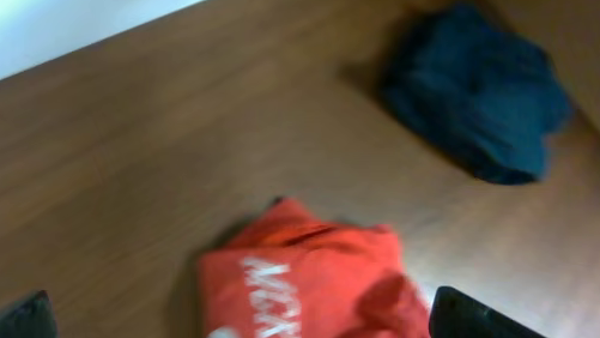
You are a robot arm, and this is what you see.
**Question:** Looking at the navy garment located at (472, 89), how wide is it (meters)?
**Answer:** around 0.231 meters

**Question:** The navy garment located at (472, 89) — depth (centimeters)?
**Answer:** around 50.5 centimeters

